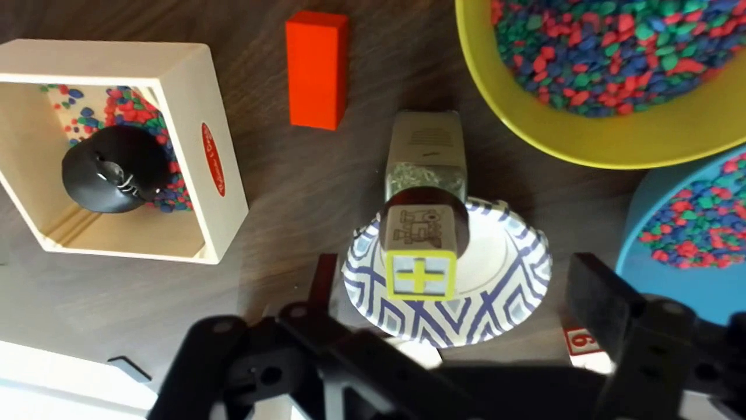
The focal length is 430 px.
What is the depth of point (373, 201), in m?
0.32
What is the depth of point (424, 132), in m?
0.24
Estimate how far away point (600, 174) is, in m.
0.29
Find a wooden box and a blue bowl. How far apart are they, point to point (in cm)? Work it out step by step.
Wooden box: at (166, 70), depth ≈ 22.5 cm
Blue bowl: at (708, 287), depth ≈ 32.2 cm
Difference across the image ≈ 38.3 cm
Depth difference = 32.2 − 22.5 = 9.7 cm
Straight-line distance = √(difference across the image² + depth difference²) = √(38.3² + 9.7²) = 39.5 cm
